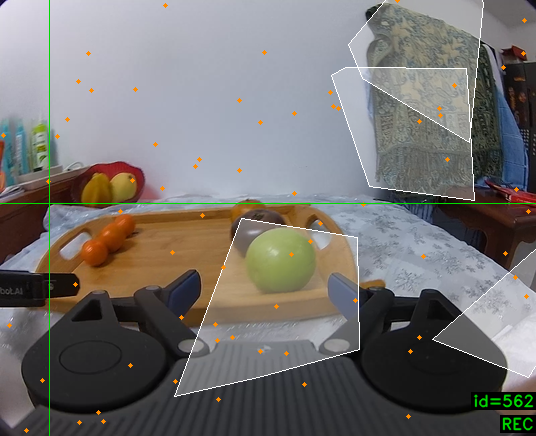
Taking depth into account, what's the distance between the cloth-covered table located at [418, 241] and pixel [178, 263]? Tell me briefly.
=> ~33.7 centimeters
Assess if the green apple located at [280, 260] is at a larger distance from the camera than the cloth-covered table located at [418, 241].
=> no
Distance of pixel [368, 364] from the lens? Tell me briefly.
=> Somewhere near 4.8 centimeters.
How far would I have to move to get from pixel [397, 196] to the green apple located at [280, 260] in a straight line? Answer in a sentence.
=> The distance is about 53.1 centimeters.
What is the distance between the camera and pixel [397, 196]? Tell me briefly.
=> About 59.2 centimeters.
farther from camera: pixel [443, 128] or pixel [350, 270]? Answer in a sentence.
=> Pixel [443, 128] is further away.
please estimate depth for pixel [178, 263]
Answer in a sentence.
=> I'd say 27.2 centimeters.
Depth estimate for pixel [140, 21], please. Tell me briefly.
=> About 55.8 centimeters.
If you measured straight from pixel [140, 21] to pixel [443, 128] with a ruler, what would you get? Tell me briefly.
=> roughly 104.2 centimeters
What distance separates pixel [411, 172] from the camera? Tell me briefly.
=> Looks like 59.3 centimeters.
